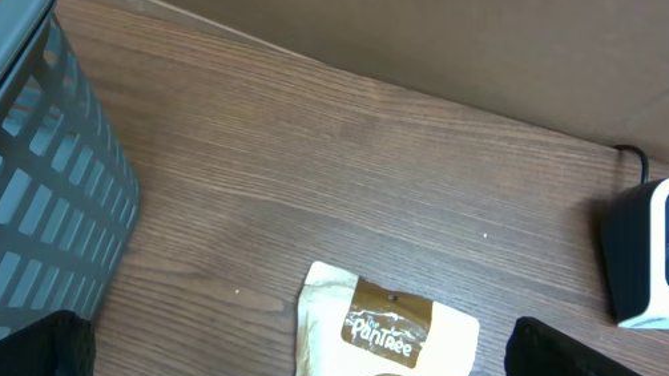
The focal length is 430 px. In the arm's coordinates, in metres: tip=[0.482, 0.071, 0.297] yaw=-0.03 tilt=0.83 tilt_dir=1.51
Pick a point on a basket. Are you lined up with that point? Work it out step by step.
Basket: at (3, 182)
Going straight down, the gripper lands at: (282, 350)
Offset right in the image ~ -0.125 m
Offset up in the image ~ 0.065 m
Image right, in the arm's axes = (cos(yaw), sin(yaw)) = (cos(-0.03), sin(-0.03)) = (1.000, -0.030)
Image up, in the arm's axes = (-sin(yaw), cos(yaw)) = (0.030, 1.000)
Move = offset right * image right + offset up * image up = -0.125 * (1.000, -0.030) + 0.065 * (0.030, 1.000) = (-0.123, 0.069) m
Goal = tip + move = (0.482, 0.071) + (-0.123, 0.069) = (0.359, 0.140) m
Length of the move = sqrt((-0.123)**2 + 0.069**2) = 0.141 m
Lined up (within 0.02 m)? 0.141 >= 0.02, so no
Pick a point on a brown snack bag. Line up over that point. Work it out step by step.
Brown snack bag: at (387, 343)
Going straight down, the gripper lands at: (282, 350)
Offset right in the image ~ 0.087 m
Offset up in the image ~ 0.007 m
Image right, in the arm's axes = (cos(yaw), sin(yaw)) = (cos(-0.03), sin(-0.03)) = (1.000, -0.030)
Image up, in the arm's axes = (-sin(yaw), cos(yaw)) = (0.030, 1.000)
Move = offset right * image right + offset up * image up = 0.087 * (1.000, -0.030) + 0.007 * (0.030, 1.000) = (0.087, 0.004) m
Goal = tip + move = (0.482, 0.071) + (0.087, 0.004) = (0.569, 0.075) m
Length of the move = sqrt(0.087**2 + 0.004**2) = 0.087 m
Lined up before the move (within 0.02 m)? 0.087 >= 0.02, so no
